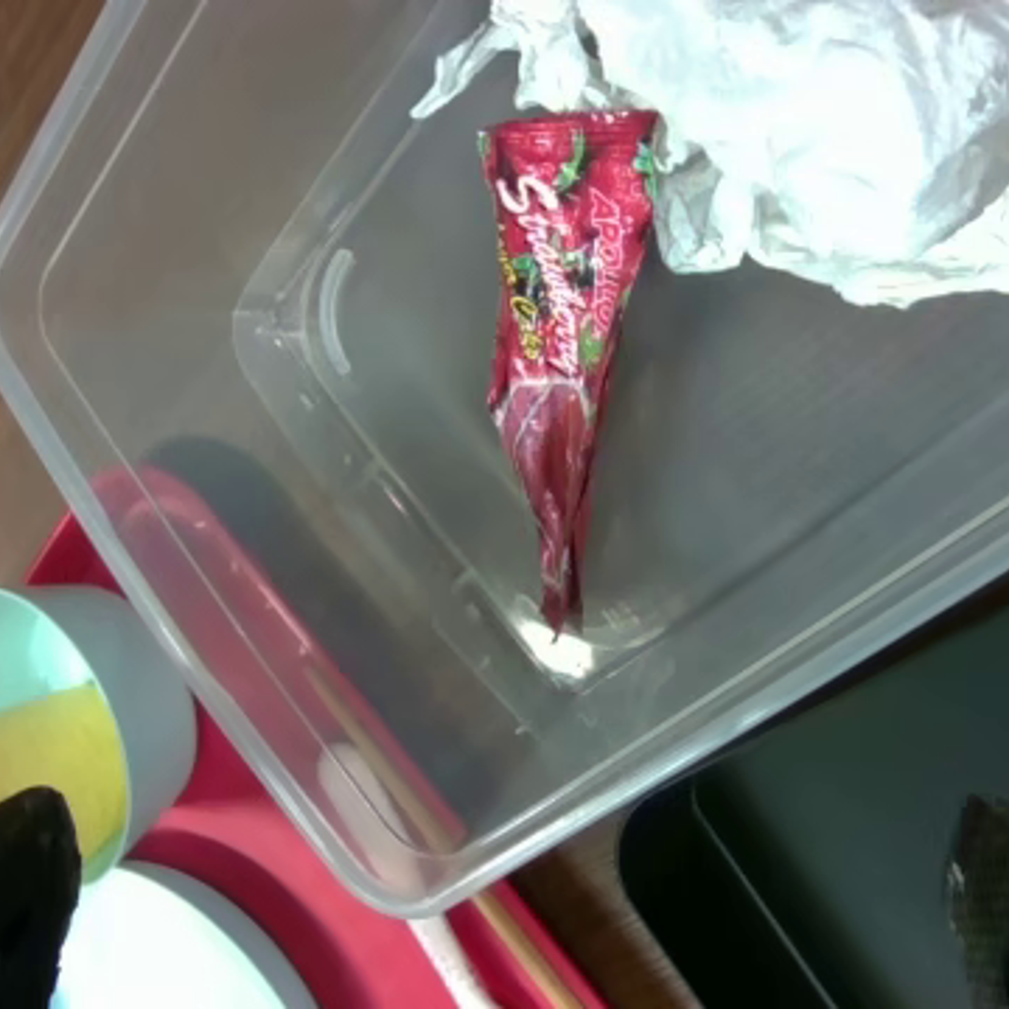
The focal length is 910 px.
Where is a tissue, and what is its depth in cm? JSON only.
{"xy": [920, 144], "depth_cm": 15.4}
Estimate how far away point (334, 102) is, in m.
0.247
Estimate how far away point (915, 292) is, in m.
0.206
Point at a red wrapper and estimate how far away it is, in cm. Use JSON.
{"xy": [564, 163], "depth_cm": 22.3}
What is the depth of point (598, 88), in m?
0.214
